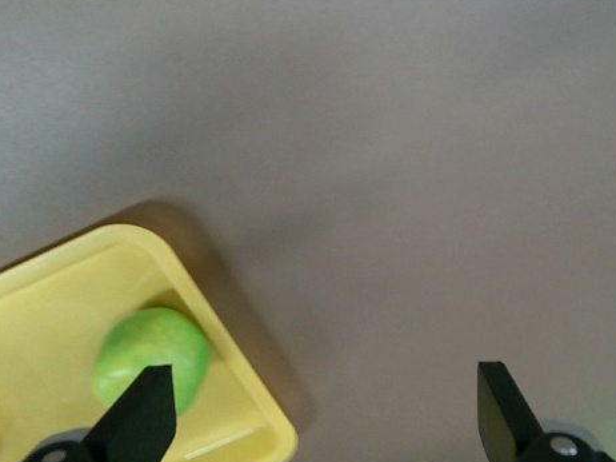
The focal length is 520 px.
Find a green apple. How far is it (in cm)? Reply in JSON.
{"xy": [158, 337], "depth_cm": 36.4}
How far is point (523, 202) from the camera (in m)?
0.413
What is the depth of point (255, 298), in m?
0.423
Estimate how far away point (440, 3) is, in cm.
35.1
